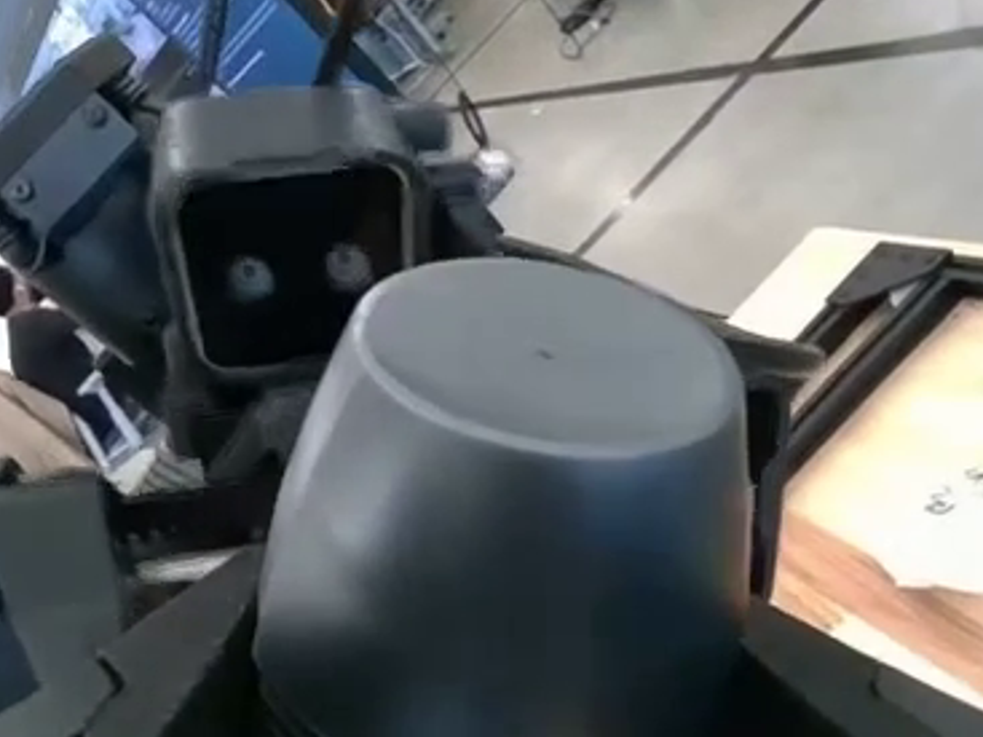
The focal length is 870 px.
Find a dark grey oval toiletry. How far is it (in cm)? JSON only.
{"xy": [496, 489], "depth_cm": 6.9}
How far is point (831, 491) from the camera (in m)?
0.558
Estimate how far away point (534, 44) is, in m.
4.725
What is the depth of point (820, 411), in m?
0.588
